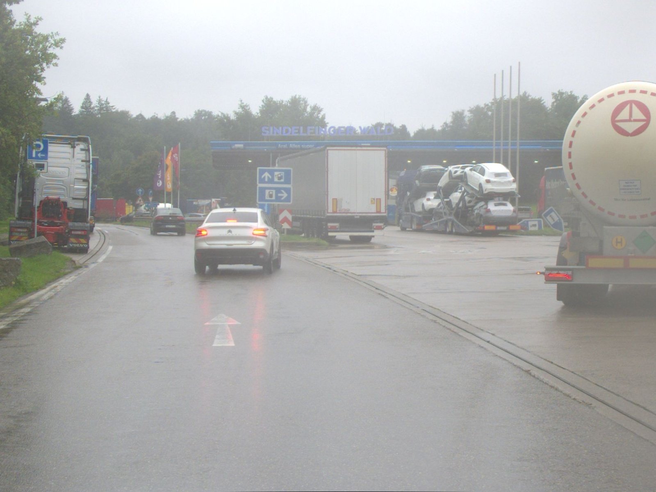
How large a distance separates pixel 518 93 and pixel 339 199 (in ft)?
122

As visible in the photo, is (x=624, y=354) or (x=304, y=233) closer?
(x=624, y=354)

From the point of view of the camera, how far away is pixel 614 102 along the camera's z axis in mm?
19687

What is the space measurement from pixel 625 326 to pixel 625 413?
293 inches

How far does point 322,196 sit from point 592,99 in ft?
123

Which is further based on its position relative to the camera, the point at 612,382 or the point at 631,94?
the point at 631,94

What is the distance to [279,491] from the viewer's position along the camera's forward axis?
7417 millimetres

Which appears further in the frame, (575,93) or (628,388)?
(575,93)

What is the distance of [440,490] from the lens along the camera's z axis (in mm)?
7605

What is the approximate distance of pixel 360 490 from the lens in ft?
24.8

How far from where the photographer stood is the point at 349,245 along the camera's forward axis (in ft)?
188

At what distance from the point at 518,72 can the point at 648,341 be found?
541cm

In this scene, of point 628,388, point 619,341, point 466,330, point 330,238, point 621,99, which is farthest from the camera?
point 330,238

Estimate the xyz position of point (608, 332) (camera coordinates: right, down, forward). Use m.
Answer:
(3.42, 1.05, 17.13)

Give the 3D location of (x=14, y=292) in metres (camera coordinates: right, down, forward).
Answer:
(-4.95, 0.72, 22.25)

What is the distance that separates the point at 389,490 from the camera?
7.69 meters

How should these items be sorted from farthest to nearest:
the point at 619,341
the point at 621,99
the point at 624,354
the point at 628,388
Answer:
the point at 621,99
the point at 619,341
the point at 624,354
the point at 628,388

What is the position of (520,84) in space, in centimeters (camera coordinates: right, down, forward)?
(275, -230, 2005)

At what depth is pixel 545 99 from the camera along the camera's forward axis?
20.0 m

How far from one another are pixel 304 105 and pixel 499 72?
40123mm

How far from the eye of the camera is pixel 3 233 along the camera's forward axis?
59.1 feet

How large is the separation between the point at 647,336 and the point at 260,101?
44.4 meters

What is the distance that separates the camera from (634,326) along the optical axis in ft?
58.2
